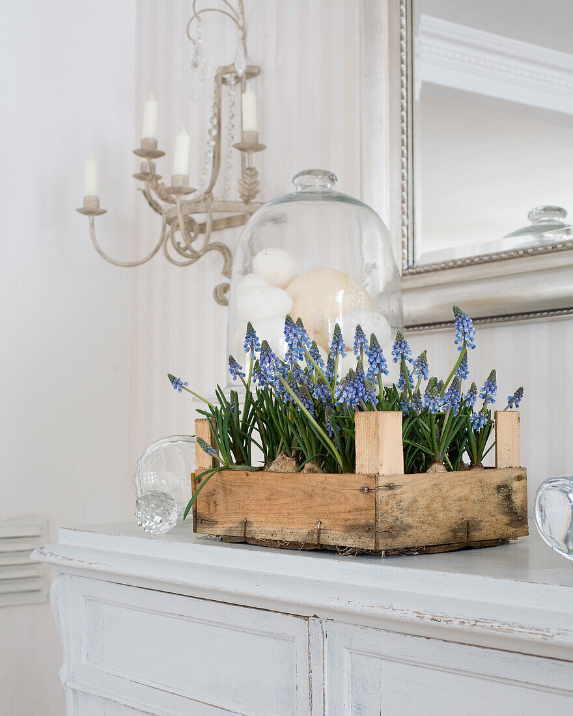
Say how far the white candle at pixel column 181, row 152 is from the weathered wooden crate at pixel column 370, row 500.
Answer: I'd say 997 mm.
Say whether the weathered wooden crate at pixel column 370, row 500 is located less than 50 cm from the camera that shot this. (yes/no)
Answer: no
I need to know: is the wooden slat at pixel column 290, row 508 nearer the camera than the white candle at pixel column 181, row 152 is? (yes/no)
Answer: yes
